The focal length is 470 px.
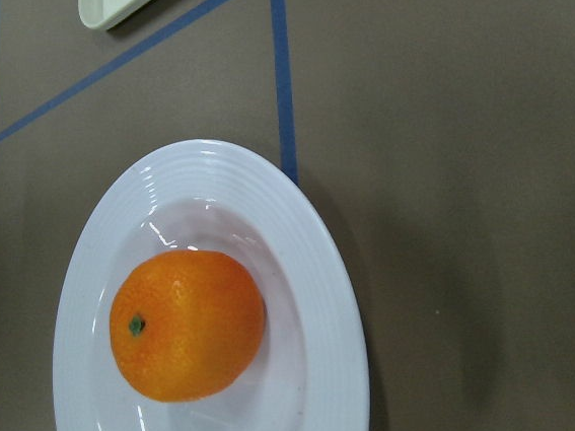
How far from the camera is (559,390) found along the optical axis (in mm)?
161

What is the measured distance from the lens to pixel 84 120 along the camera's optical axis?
0.38 meters

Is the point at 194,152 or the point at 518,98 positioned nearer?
the point at 518,98

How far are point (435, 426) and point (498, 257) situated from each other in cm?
7.1

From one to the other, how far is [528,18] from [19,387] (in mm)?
450

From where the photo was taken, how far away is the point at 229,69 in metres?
0.28

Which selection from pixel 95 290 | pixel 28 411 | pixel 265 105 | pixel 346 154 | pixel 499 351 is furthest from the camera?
pixel 28 411

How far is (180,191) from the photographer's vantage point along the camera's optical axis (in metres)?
0.25

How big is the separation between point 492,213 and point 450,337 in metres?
0.05

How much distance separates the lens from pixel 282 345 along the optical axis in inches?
8.80

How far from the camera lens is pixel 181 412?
25.9 cm

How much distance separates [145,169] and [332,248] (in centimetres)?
13.3

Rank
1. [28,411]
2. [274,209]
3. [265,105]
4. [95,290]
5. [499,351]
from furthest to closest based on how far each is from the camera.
[28,411], [95,290], [265,105], [274,209], [499,351]

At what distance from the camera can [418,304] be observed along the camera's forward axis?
0.640ft

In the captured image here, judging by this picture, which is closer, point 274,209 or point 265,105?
point 274,209

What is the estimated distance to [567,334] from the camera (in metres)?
0.16

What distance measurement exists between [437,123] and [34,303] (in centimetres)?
36.2

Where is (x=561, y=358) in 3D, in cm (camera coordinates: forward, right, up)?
(16.2, 9.5, -5.0)

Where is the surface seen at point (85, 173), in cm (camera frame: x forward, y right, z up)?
(37.3, -16.0, 3.3)

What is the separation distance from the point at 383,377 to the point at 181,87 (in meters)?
0.22

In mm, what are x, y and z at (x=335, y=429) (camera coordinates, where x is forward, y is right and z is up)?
(181, 18, -82)

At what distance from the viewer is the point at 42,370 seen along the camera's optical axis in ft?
1.25
